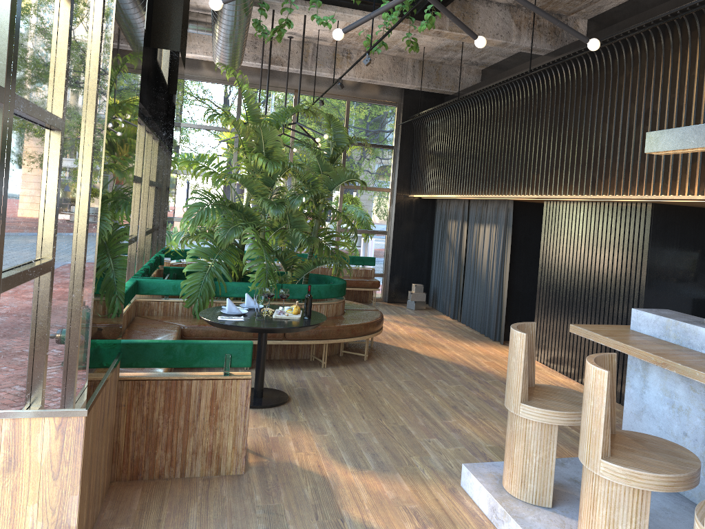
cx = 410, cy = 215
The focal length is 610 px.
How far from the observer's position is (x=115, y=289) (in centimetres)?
333

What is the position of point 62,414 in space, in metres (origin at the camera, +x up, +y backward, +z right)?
(-0.88, -2.70, -1.54)

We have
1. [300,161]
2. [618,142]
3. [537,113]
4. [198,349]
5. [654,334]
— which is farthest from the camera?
[300,161]

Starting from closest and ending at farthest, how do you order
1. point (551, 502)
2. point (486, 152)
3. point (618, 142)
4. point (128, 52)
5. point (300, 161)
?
point (128, 52)
point (551, 502)
point (618, 142)
point (486, 152)
point (300, 161)

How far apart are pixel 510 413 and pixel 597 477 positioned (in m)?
0.88

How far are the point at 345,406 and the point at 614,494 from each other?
10.1 feet

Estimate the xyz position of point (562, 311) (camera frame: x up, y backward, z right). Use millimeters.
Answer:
(-1138, -7242, 1795)

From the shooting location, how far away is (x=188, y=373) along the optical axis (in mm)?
3883

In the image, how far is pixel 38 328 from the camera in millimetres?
2668

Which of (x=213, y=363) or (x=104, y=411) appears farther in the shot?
(x=213, y=363)

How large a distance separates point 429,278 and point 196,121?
5104 millimetres

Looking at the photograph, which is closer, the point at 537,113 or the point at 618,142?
the point at 618,142

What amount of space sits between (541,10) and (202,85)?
8951 millimetres

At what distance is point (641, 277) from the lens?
5978 millimetres

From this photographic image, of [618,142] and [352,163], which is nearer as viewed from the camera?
[618,142]

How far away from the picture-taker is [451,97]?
1136 centimetres

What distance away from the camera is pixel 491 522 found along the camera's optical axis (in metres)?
3.55

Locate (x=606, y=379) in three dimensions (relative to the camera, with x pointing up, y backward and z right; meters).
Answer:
(-0.75, -2.78, 0.89)

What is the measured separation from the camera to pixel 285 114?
317 inches

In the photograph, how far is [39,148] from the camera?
265cm

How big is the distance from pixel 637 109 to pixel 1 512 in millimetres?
5168

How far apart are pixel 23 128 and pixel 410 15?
205 inches

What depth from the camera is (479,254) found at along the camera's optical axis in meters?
9.51
